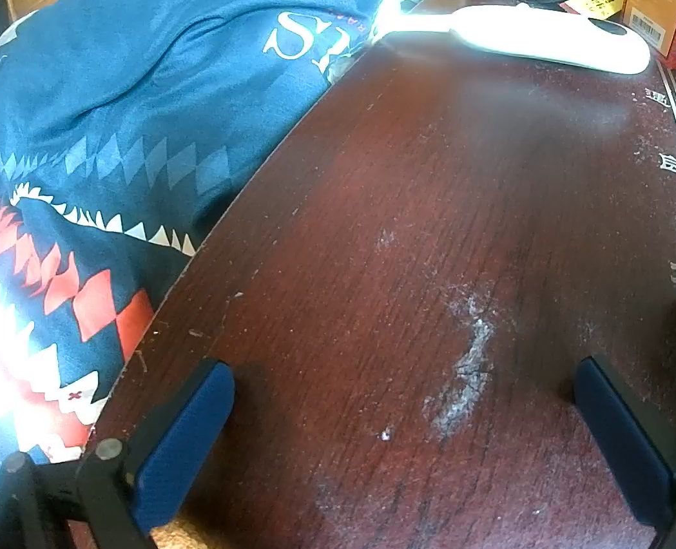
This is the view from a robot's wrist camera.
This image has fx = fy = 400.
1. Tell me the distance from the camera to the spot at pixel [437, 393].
The spot at pixel [437, 393] sits about 11.2 cm away.
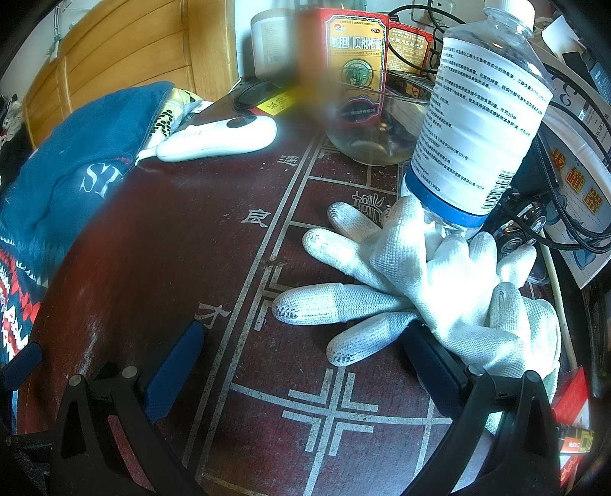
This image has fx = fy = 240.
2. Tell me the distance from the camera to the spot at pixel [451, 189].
The spot at pixel [451, 189] sits about 10.4 cm away.
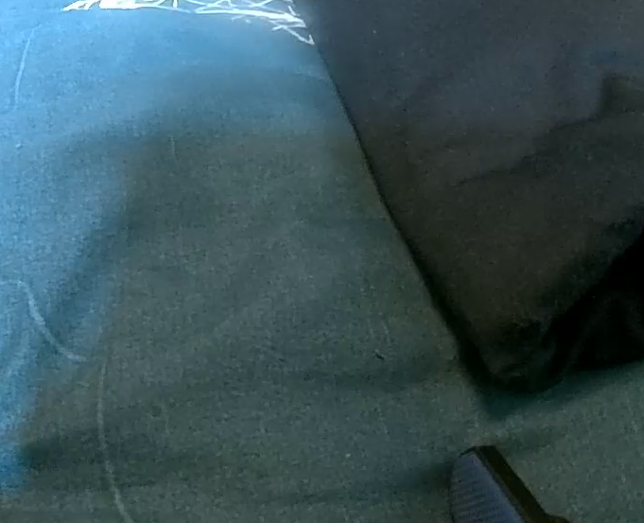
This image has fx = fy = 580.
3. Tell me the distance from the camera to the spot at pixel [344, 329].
The spot at pixel [344, 329] sits about 10.7 cm away.
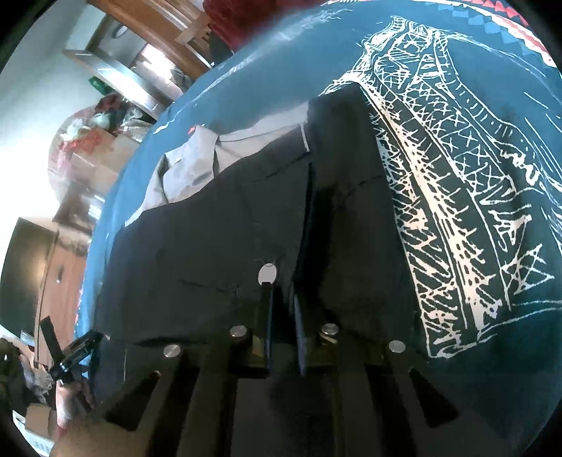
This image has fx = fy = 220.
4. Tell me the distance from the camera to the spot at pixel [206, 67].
The spot at pixel [206, 67] sits about 129.4 cm away.
